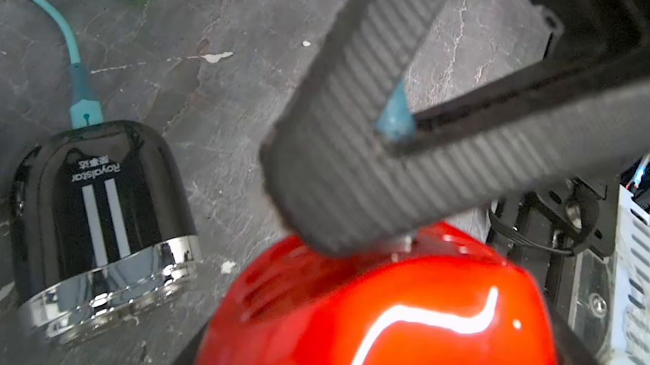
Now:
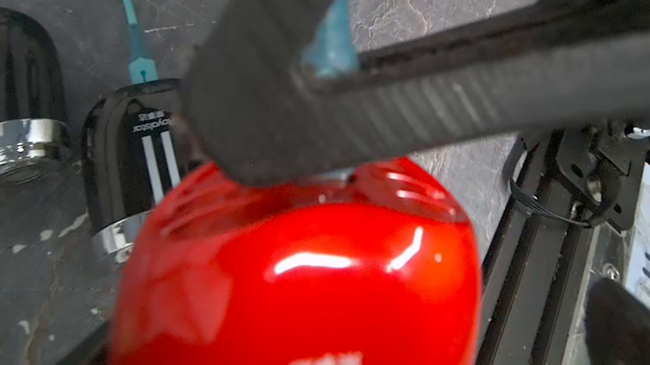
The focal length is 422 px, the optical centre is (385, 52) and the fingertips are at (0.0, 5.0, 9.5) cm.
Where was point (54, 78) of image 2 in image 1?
out of view
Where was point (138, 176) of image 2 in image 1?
[77, 234]
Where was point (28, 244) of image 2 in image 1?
out of view
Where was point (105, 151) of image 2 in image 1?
[38, 206]
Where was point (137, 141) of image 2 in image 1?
[76, 192]
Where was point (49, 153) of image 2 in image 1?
out of view
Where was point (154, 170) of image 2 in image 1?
[96, 225]
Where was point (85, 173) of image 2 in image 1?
[13, 234]
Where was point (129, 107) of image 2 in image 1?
[68, 155]
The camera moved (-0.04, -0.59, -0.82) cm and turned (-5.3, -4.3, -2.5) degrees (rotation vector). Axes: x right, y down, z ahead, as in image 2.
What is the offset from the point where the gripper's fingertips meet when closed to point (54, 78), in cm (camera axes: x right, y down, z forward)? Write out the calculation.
Match in image 1: out of view, so can't triangulate
Estimated depth ~ 17.9 cm
Right of the camera = (x - centre x) * depth / focal length = (54 - 385) * 17.9 / 422 = -14.0 cm
Down from the camera = (y - centre y) * depth / focal length = (78 - 52) * 17.9 / 422 = 1.1 cm
From the fingertips = (right, down, depth) - fingertips = (-14.0, 1.1, 17.9) - (0.0, 5.0, 9.5) = (-14.0, -3.9, 8.4) cm
If I closed now, would that point be between the fingertips? no
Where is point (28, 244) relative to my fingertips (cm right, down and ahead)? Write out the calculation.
Match in image 1: out of view, so can't triangulate
Estimated depth ~ 17.0 cm
Right of the camera ~ -14.4 cm
Down from the camera ~ 7.2 cm
From the fingertips = (right, down, depth) - fingertips = (-14.4, 7.2, 17.0) - (0.0, 5.0, 9.5) = (-14.4, 2.2, 7.5) cm
If I closed now, would that point be between the fingertips? no
